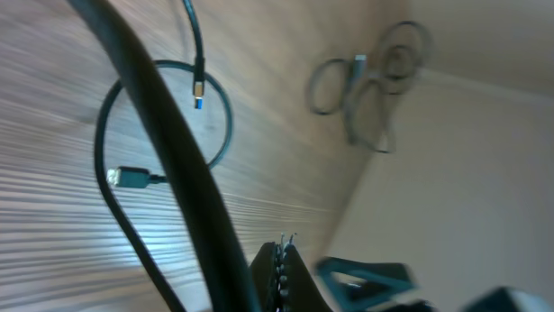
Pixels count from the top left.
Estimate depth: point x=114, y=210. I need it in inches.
11.0 inches
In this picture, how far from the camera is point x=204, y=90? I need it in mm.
305 millimeters
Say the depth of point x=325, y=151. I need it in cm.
59.7 centimeters
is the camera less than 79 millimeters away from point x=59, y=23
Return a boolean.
False
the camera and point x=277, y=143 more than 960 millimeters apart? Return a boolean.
False
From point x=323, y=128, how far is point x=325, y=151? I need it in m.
0.063 meters
